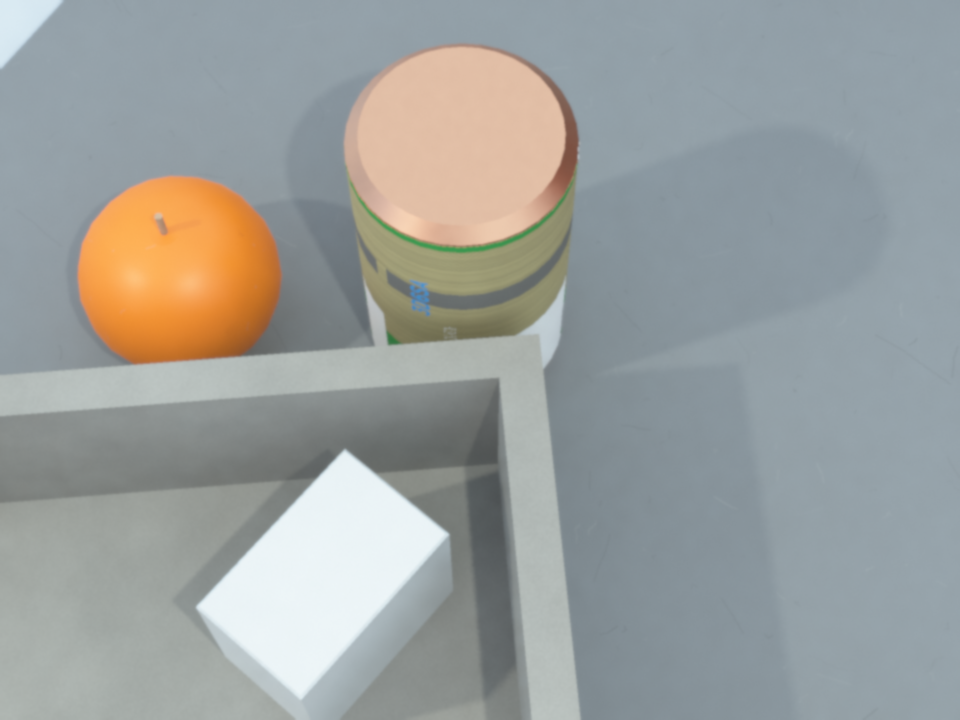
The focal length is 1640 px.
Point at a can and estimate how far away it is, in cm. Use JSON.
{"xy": [463, 197], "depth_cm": 44.9}
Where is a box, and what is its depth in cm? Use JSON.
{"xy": [331, 592], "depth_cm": 46.5}
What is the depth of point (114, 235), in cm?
51.8
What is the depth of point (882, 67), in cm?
61.0
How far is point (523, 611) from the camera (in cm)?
45.0
